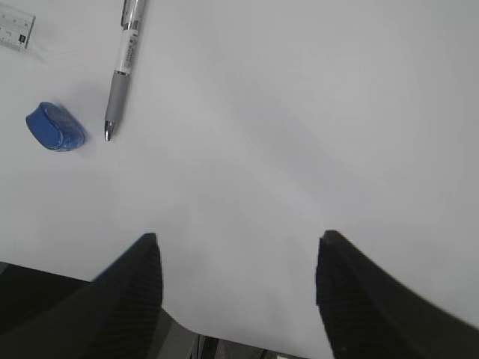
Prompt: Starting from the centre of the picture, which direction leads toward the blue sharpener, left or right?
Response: left

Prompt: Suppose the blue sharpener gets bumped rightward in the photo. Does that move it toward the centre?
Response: yes

